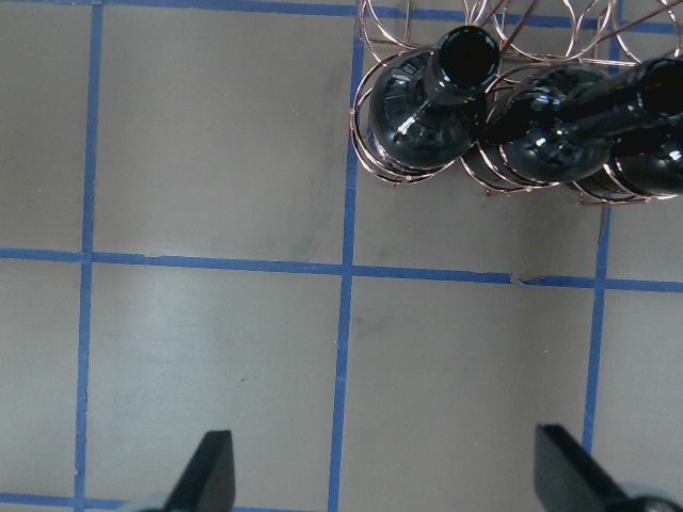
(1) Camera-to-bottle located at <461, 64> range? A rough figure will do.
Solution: 8 inches
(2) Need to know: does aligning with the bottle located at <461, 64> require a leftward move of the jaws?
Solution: no
